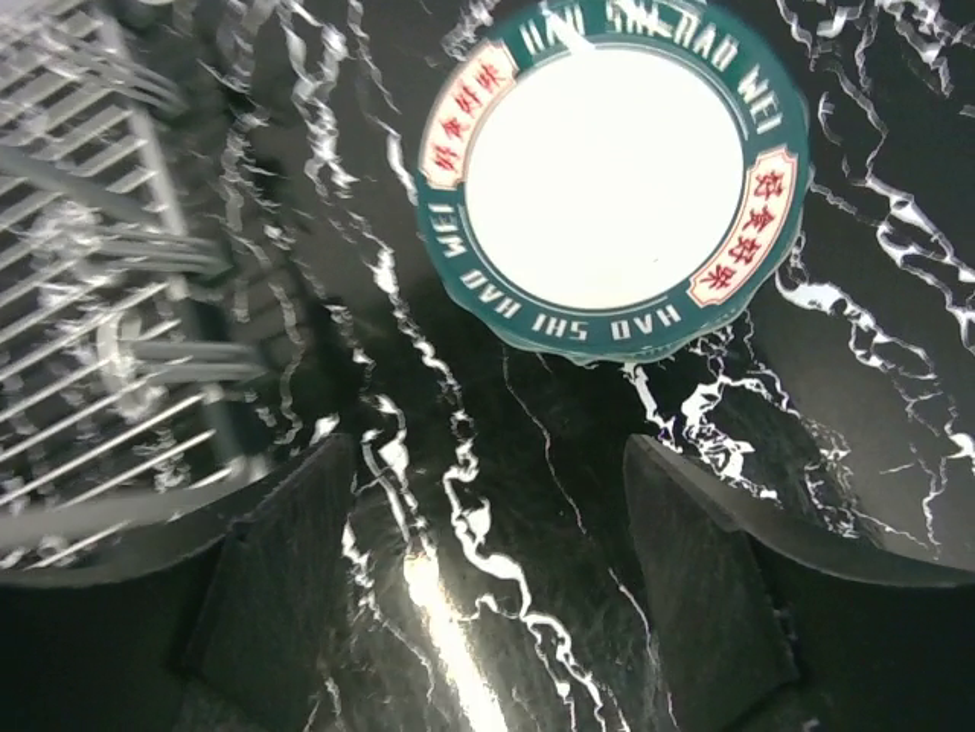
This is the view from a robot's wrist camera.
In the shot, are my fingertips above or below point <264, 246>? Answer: below
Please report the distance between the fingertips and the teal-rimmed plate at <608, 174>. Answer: 22.6 cm
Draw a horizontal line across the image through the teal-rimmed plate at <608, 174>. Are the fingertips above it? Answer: no
